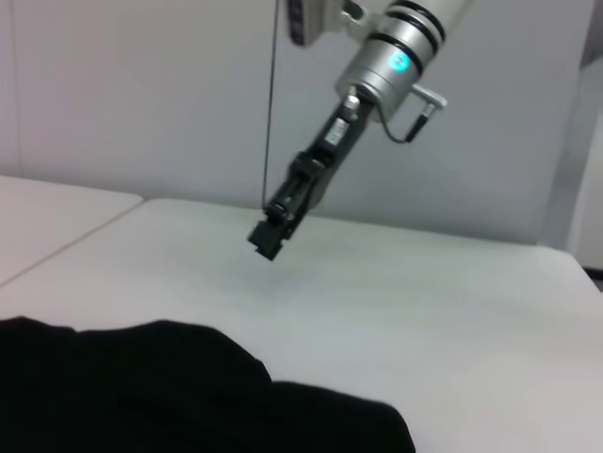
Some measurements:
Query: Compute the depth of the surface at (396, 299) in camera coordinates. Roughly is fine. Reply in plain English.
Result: From where the picture was taken, the surface at (396, 299) is about 563 millimeters away.
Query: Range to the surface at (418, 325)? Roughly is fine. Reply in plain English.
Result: The surface at (418, 325) lies at roughly 517 millimeters from the camera.
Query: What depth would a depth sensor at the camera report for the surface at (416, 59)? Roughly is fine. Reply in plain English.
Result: In this image, the depth of the surface at (416, 59) is roughly 473 millimeters.
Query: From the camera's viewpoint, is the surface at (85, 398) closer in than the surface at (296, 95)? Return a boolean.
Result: True
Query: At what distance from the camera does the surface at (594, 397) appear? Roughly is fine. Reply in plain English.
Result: Relative to the camera, the surface at (594, 397) sits at a depth of 428 millimeters.
